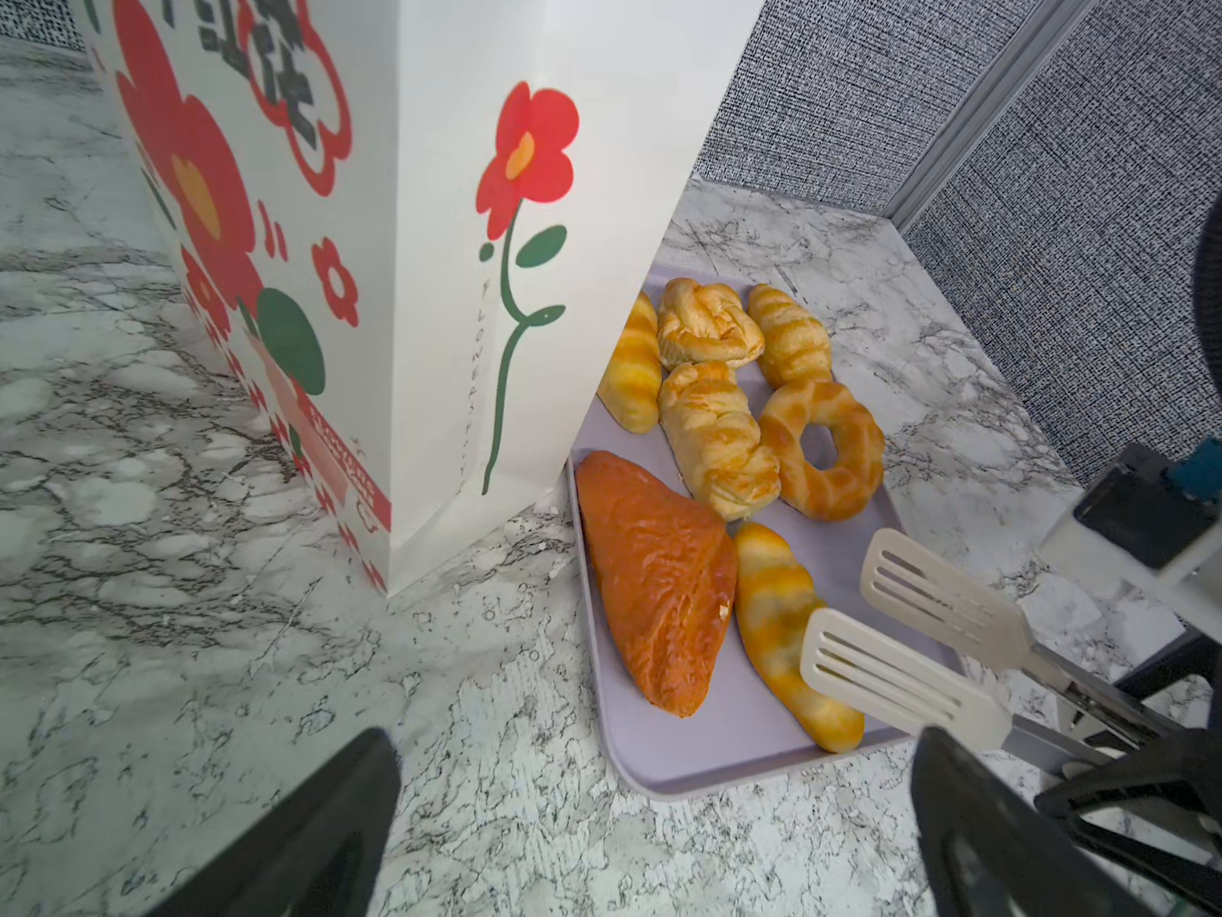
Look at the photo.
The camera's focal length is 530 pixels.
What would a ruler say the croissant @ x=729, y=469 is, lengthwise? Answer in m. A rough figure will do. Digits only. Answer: 0.11
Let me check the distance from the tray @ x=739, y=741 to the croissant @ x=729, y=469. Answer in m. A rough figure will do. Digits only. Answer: 0.15
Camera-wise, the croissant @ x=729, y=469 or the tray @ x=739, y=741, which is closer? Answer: tray
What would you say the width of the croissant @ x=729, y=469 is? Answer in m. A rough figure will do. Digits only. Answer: 0.06
